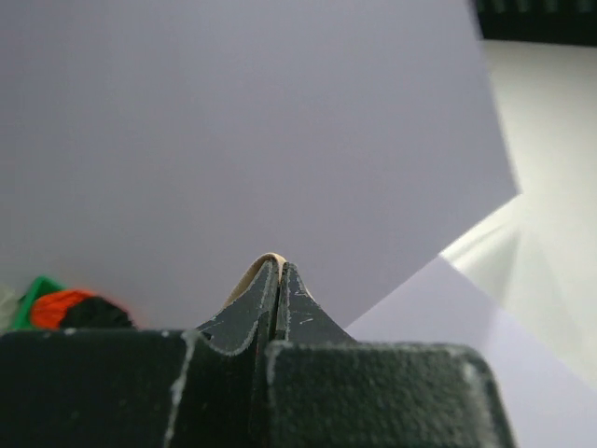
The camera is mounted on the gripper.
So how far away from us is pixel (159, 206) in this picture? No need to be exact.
The camera is 84 cm from pixel (159, 206).

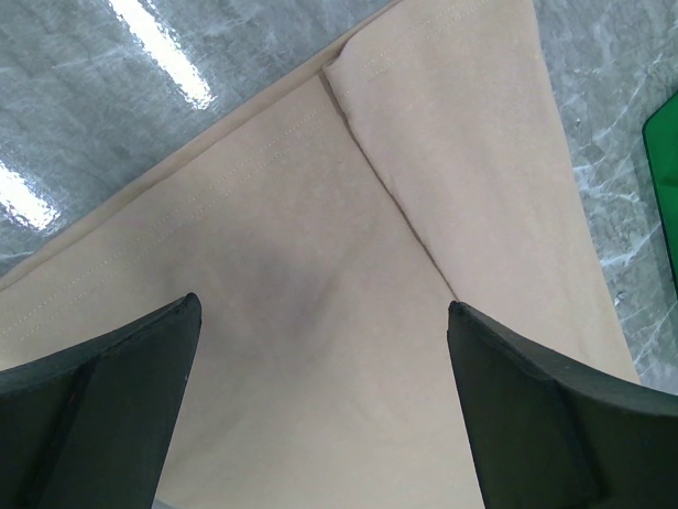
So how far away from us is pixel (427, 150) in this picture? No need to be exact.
The camera is 25 cm from pixel (427, 150).

